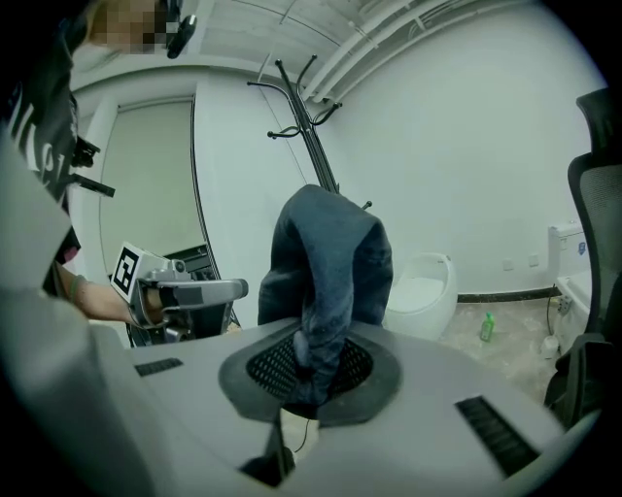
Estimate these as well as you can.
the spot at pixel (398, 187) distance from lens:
128 centimeters.
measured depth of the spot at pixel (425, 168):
103 centimeters.
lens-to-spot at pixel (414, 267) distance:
107 centimeters.
